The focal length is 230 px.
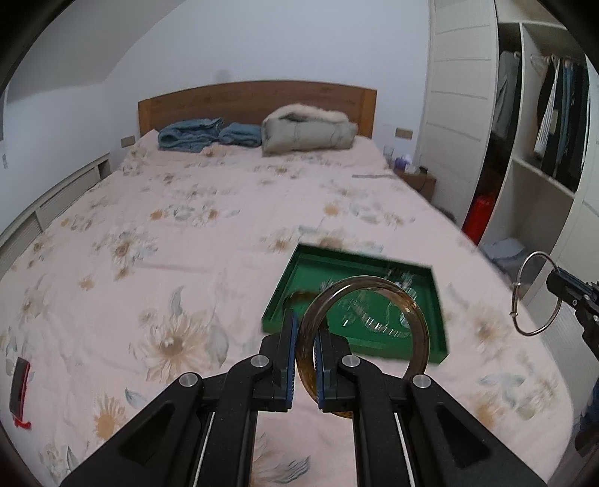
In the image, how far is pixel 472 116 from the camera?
1.002 m

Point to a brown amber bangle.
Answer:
[419,318]

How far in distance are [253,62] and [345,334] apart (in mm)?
1793

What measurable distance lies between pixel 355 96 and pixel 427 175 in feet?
2.677

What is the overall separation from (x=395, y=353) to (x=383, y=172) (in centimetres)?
104.2

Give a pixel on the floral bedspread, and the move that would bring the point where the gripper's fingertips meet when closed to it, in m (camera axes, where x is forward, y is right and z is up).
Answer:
[169, 262], offset (0.333, -0.311, 0.017)

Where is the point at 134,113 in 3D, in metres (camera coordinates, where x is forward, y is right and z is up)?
(1.242, -1.412, 1.173)

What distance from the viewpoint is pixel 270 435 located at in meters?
0.222

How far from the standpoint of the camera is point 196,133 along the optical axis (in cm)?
117.3

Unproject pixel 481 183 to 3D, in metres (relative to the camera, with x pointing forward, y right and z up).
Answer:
(1.137, 1.165, 0.471)

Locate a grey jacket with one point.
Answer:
(506, 93)

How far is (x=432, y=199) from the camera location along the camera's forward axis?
5.308ft

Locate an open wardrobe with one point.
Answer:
[543,131]

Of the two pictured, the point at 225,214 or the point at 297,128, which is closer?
the point at 225,214

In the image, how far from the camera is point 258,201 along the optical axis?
0.731 m

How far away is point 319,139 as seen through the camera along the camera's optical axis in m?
1.160

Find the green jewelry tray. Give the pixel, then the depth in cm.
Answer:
(277, 304), 39.7 cm

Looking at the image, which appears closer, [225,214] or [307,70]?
[225,214]

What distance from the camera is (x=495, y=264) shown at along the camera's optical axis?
105.3 cm

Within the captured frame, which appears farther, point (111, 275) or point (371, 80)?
point (371, 80)

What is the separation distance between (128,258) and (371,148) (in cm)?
138.2

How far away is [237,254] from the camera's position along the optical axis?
19.73 inches
